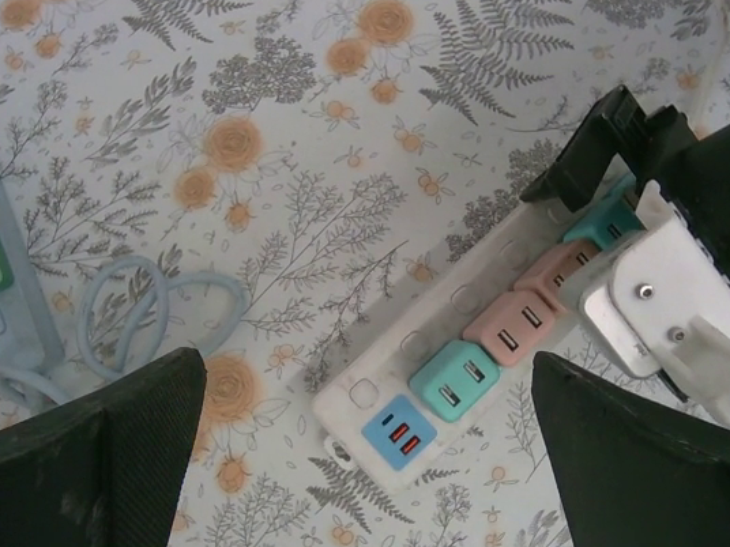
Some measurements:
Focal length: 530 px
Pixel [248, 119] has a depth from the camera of 39cm.
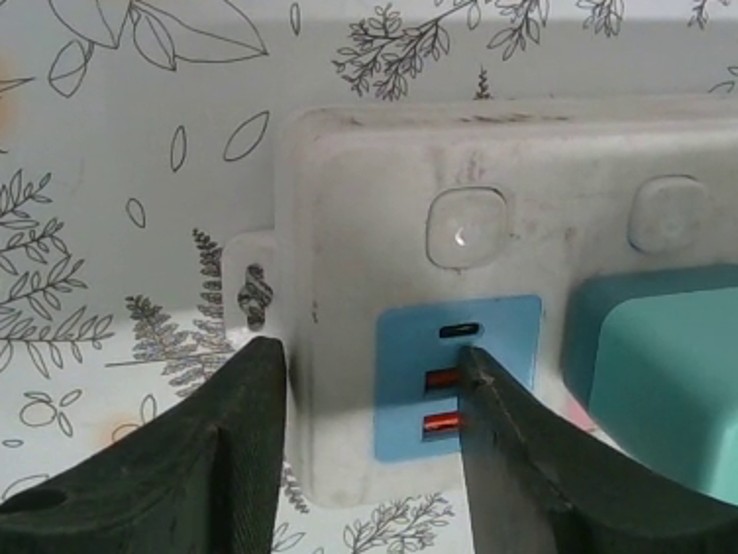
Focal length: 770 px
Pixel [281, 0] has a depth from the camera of 14cm.
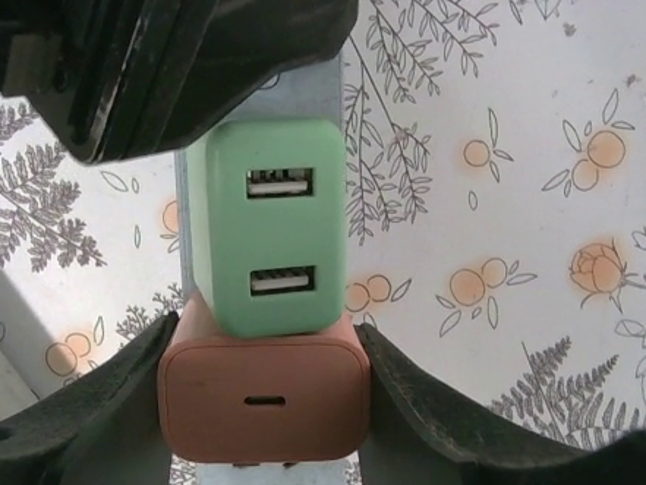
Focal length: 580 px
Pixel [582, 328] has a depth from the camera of 20cm.
